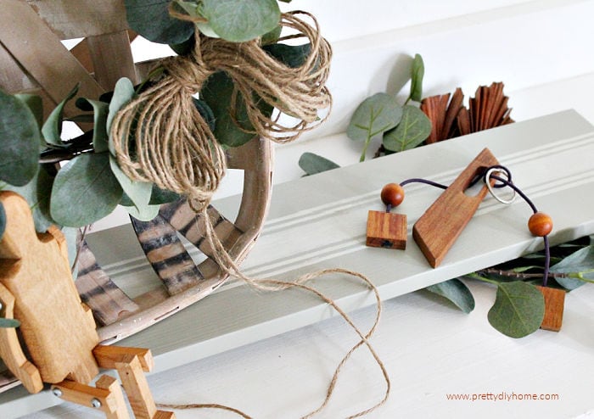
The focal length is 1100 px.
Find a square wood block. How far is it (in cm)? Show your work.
Position in the image: (552, 308)
Endpoints: (552, 331), (553, 288)
Size in the image = √((553 − 552)² + (331 − 288)²) = 43 px
True size ≈ 4.1 cm
Depth = focal length × true size ÷ size in the image = 1100 × 4.1 ÷ 43 = 104.9 cm
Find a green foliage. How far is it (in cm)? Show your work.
Position in the image: (392, 118)
Endpoints: (359, 159), (424, 71)
Size in the image = √((424 − 359)² + (159 − 71)²) = 109 px
True size ≈ 12.7 cm
Depth = focal length × true size ÷ size in the image = 1100 × 12.7 ÷ 109 = 128.2 cm
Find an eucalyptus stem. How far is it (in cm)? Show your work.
Position in the image: (522, 274)
Endpoints: (477, 271), (573, 276)
Size in the image = √((573 − 477)² + (276 − 271)²) = 96 px
True size ≈ 9.6 cm
Depth = focal length × true size ÷ size in the image = 1100 × 9.6 ÷ 96 = 110.0 cm
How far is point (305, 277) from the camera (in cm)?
104.3
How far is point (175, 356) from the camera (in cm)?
98.9
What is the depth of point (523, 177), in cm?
117.2
